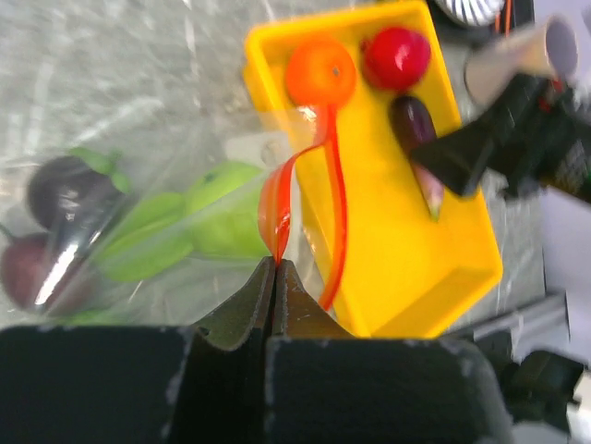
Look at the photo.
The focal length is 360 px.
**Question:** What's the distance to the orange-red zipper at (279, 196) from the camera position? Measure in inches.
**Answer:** about 5.6 inches

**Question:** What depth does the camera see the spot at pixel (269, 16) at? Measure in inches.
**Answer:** about 15.5 inches

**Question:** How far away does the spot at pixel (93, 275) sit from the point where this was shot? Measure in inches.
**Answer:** about 11.1 inches

